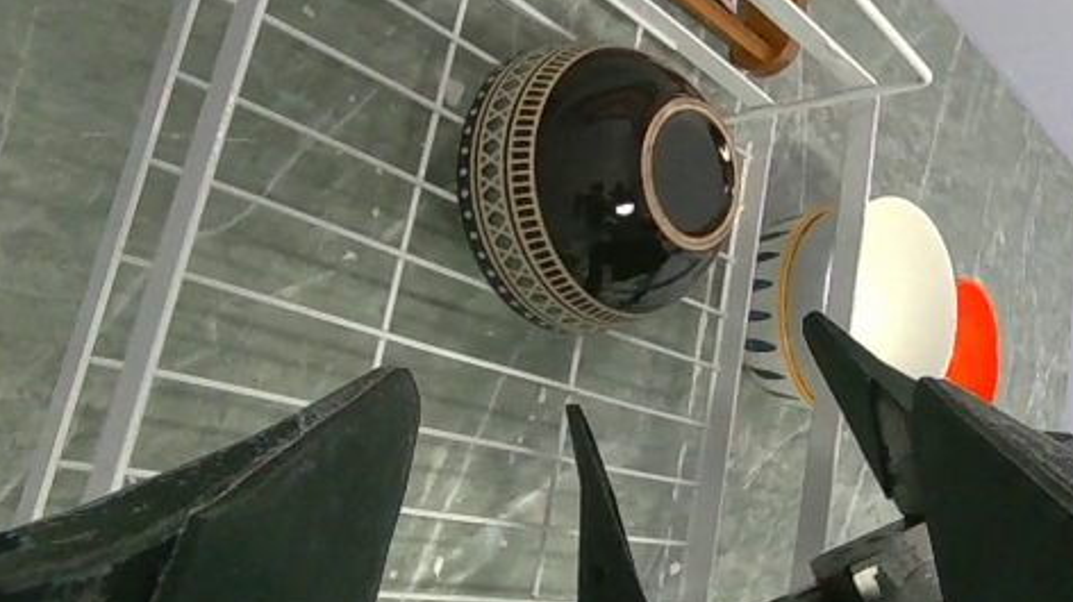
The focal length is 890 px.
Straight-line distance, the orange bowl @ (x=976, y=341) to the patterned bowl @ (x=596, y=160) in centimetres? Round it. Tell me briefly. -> Close to 40 cm.
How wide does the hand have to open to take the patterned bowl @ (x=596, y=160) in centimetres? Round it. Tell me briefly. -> 10 cm, roughly.
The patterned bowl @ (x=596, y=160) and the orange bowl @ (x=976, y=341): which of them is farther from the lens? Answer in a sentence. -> The more distant is the orange bowl.
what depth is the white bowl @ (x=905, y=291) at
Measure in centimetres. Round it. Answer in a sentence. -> The depth is 50 cm.
